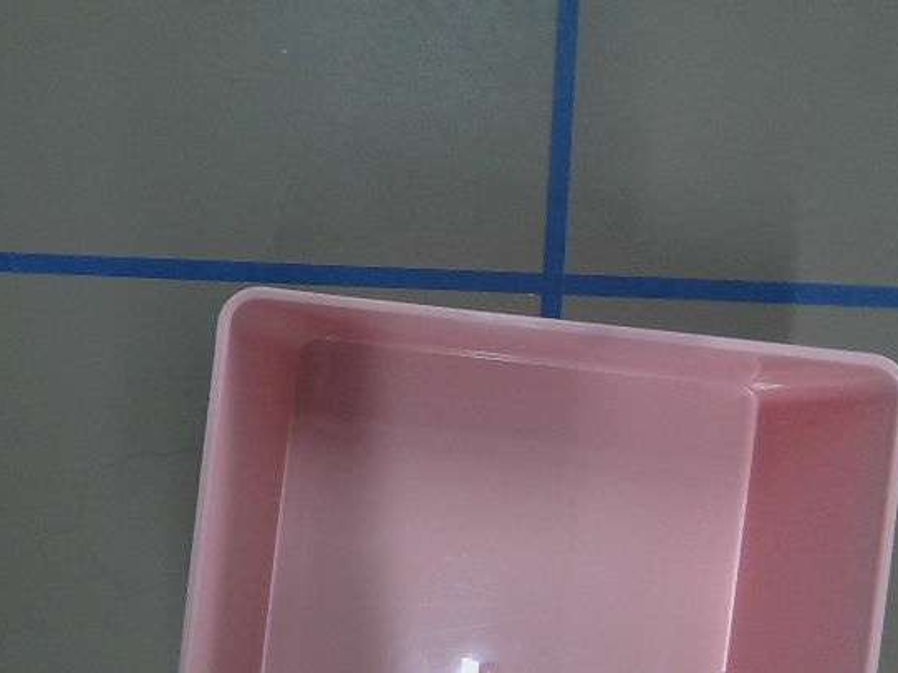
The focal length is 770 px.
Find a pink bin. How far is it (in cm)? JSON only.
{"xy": [516, 556], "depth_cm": 37.3}
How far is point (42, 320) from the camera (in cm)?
38.9
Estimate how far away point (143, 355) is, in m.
0.39
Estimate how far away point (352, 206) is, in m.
0.38
